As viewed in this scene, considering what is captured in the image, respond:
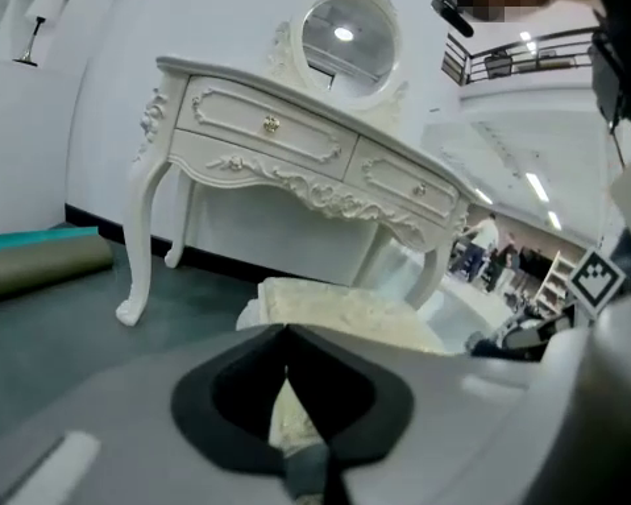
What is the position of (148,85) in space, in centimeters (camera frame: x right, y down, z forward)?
(-66.2, -67.3, 45.1)

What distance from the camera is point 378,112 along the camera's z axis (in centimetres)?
72.5

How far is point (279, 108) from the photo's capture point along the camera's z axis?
12.96 inches

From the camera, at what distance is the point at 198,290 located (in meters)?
0.758

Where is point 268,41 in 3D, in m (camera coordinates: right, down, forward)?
(-0.151, -0.819, 0.502)

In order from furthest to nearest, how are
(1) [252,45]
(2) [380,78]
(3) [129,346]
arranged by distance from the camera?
(2) [380,78] > (1) [252,45] > (3) [129,346]

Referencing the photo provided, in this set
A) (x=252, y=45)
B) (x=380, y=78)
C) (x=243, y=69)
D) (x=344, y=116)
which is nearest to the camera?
(x=243, y=69)

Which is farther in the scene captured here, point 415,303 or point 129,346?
point 415,303

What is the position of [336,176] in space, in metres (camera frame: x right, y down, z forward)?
(0.052, -0.175, 0.438)

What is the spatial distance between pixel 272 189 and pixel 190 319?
0.614m

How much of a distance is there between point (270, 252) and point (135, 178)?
676mm

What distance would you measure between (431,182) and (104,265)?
1.188m

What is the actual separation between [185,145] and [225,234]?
0.566 metres

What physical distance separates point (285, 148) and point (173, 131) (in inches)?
9.65

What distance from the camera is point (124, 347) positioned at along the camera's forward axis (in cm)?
40.5

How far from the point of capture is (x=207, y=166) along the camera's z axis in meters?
0.333

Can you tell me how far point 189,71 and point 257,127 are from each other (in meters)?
0.195

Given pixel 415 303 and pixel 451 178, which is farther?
pixel 415 303

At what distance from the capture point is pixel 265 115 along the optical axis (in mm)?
325

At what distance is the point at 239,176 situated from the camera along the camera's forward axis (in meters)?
0.365

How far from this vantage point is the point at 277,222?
0.875 meters

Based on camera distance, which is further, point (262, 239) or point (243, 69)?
point (262, 239)

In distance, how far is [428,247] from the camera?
572mm
